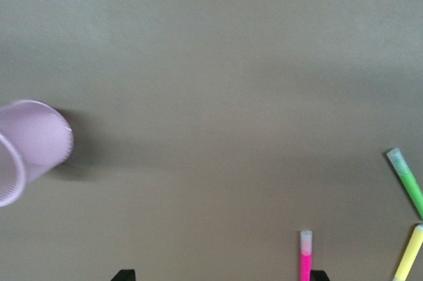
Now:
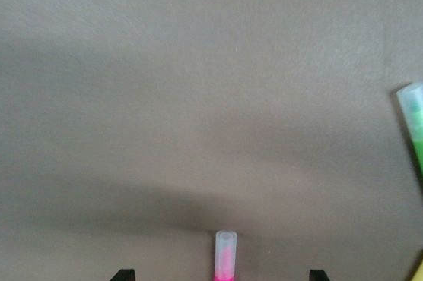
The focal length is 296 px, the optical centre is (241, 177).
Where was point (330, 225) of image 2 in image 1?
[360, 220]
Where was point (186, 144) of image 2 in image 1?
[284, 191]
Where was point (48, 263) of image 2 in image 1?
[211, 258]
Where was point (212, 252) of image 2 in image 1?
[298, 242]
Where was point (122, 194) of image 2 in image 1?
[251, 219]
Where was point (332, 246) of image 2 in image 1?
[362, 230]
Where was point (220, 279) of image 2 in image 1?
[304, 254]
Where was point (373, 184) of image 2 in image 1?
[380, 197]
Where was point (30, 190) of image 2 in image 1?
[204, 223]
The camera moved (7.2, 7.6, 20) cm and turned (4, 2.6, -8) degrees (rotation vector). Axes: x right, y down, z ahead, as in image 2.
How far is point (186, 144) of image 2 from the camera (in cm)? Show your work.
In image 1: (284, 191)
Lens distortion: small
Without the rotation = (284, 191) rotated by (-4, -2.6, 8) degrees = (267, 217)
Parallax in x = 267 - 186 = 81 px
Pixels from centre = 267 - 241 = 26 px
Depth = (focal length · move right - pixels from centre · move ahead) / parallax = (296 · 7.2 - 26 · 20) / 81 = (2131.2 - 520) / 81 = 1611.2 / 81 = 19.9 cm
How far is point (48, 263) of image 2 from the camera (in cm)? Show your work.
In image 1: (211, 258)
Lens distortion: small
Without the rotation = (211, 258) rotated by (-4, -2.6, 8) degrees = (184, 275)
Parallax in x = 184 - 48 = 136 px
Pixels from centre = 184 - 241 = -57 px
Depth = (focal length · move right - pixels from centre · move ahead) / parallax = (296 · 7.2 - (-57) · 20) / 136 = (2131.2 - (-1140)) / 136 = 3271.2 / 136 = 24.1 cm
